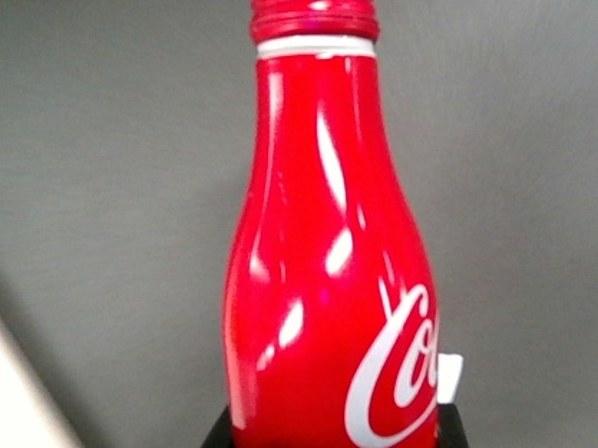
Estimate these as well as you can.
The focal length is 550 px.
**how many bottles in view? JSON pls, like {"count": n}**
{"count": 1}

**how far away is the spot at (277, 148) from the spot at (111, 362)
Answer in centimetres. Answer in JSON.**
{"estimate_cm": 19.0}

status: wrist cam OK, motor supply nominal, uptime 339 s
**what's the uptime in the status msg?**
The uptime is 339 s.

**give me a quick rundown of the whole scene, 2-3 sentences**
A glossy red bottle with white Coca-Cola style lettering fills the middle of the view, with dark gripper parts either side of it at the bottom edge. Behind it is a plain grey surface. There's a blurry pale strip in the bottom left corner.

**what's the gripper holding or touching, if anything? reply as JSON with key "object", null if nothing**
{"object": "red Coca-Cola bottle"}

